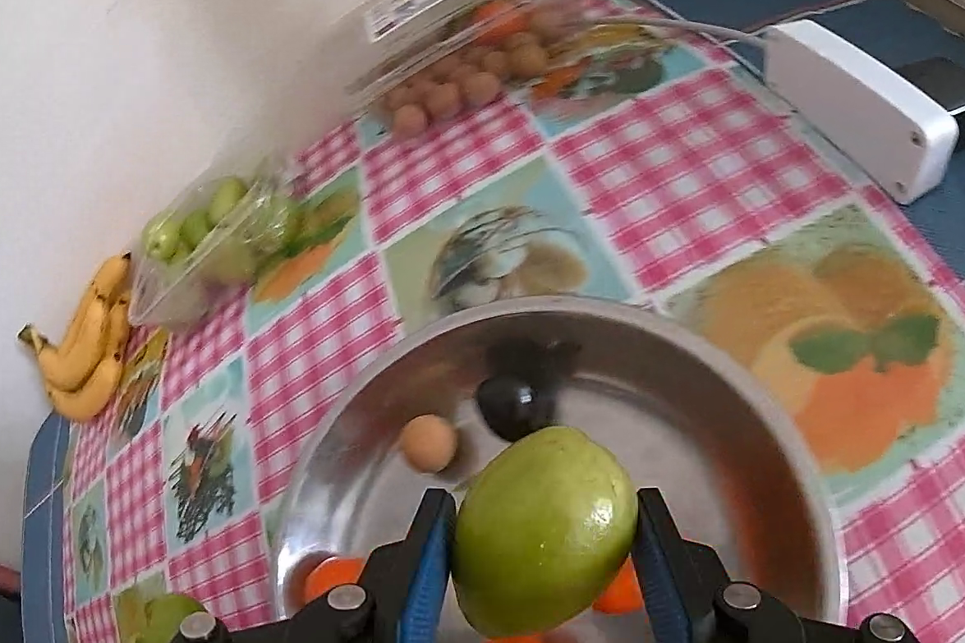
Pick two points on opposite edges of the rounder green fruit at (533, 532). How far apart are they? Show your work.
Physical span ≈ 3.9 cm
Edges: (474, 478), (599, 592)
Span in pixels = √((599 - 474)² + (592 - 478)²) = 169 px
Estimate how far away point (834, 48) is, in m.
0.185
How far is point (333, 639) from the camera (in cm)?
6.6
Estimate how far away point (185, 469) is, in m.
0.306
